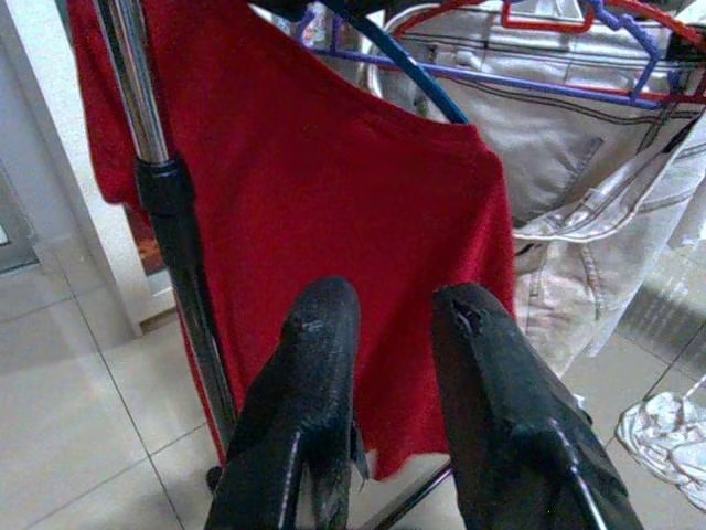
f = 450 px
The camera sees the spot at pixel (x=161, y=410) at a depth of 37.1 inches.
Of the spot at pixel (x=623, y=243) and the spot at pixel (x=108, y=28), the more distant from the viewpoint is the spot at pixel (x=623, y=243).
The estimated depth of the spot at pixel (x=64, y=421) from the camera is 36.1 inches.
